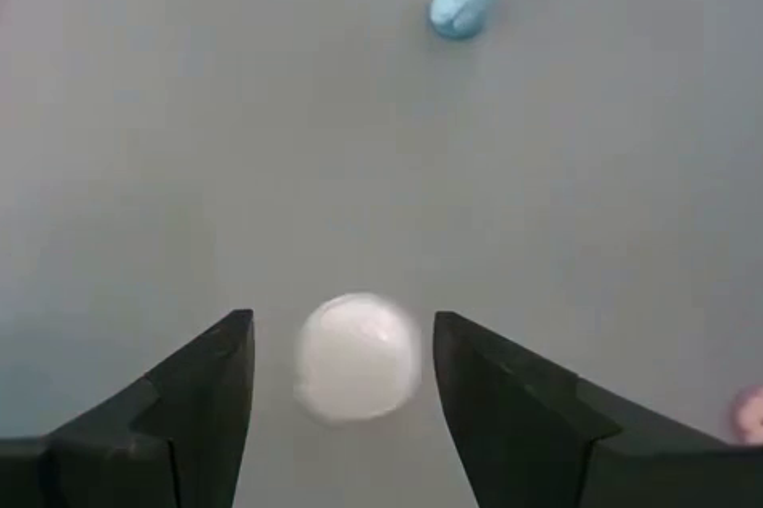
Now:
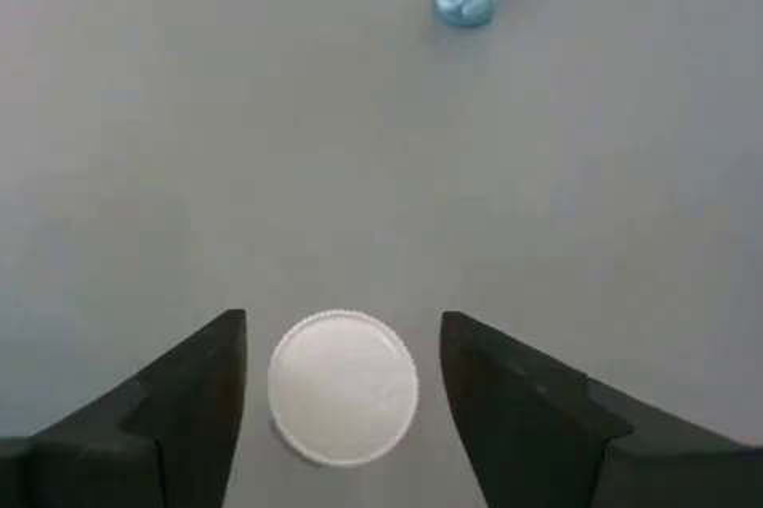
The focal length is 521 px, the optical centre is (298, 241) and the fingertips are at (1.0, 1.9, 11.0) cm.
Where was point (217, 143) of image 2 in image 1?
[231, 148]
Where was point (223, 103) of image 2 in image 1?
[236, 110]
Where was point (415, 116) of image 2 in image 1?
[412, 122]
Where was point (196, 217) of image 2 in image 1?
[213, 218]
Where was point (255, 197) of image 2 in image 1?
[266, 200]
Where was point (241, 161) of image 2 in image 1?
[253, 165]
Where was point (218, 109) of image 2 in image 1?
[232, 116]
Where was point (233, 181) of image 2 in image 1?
[246, 185]
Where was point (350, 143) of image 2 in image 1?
[352, 149]
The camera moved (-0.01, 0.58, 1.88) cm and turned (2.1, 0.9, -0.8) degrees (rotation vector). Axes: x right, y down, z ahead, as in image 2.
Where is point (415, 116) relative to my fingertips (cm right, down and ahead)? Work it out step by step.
Same point in image 1: (412, 122)
Lens distortion: small
With the camera's turn undone = (412, 122) rotated by (-2.1, -0.9, 0.8) degrees = (404, 144)
Disparity in y = 144 - 116 = 28 px
Pixels from centre = 144 - 241 = -97 px
Depth = (focal length * move down - pixels from centre * move ahead) / disparity = (521 * 0.58 - (-97) * 1.88) / 28 = (302.18 - (-182.36)) / 28 = 484.54 / 28 = 17.3 cm
Right of the camera = (x - centre x) * depth / focal length = (415 - 298) * 17.3 / 521 = 3.9 cm
Down from the camera = (y - centre y) * depth / focal length = (116 - 241) * 17.3 / 521 = -4.2 cm
From the fingertips = (right, down, depth) - fingertips = (3.9, -4.2, 17.3) - (1.0, 1.9, 11.0) = (2.9, -6.1, 6.3) cm
Would the fingertips close on that exact spot? no
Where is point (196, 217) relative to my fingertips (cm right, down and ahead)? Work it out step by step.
Same point in image 1: (213, 218)
Lens distortion: small
With the camera's turn undone = (213, 218) rotated by (-2.1, -0.9, 0.8) degrees = (205, 236)
Disparity in y = 236 - 217 = 19 px
Pixels from centre = 236 - 241 = -5 px
Depth = (focal length * move down - pixels from centre * move ahead) / disparity = (521 * 0.58 - (-5) * 1.88) / 19 = (302.18 - (-9.4)) / 19 = 311.58 / 19 = 16.4 cm
Right of the camera = (x - centre x) * depth / focal length = (196 - 298) * 16.4 / 521 = -3.2 cm
Down from the camera = (y - centre y) * depth / focal length = (217 - 241) * 16.4 / 521 = -0.8 cm
From the fingertips = (right, down, depth) - fingertips = (-3.2, -0.8, 16.4) - (1.0, 1.9, 11.0) = (-4.2, -2.7, 5.4) cm
Would the fingertips close on that exact spot? no
